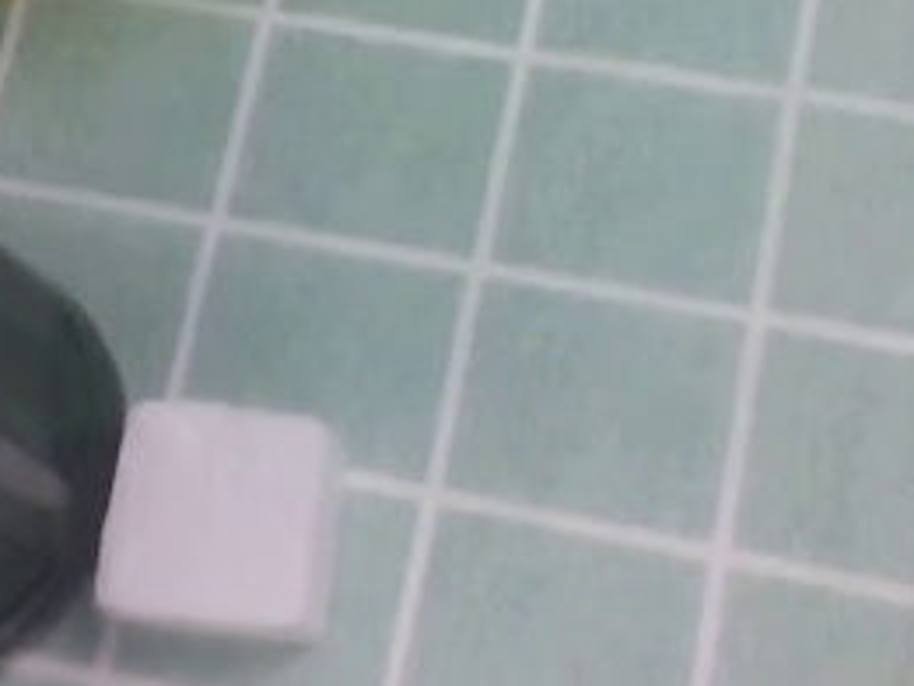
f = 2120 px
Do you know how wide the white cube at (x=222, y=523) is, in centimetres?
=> roughly 3.7 cm
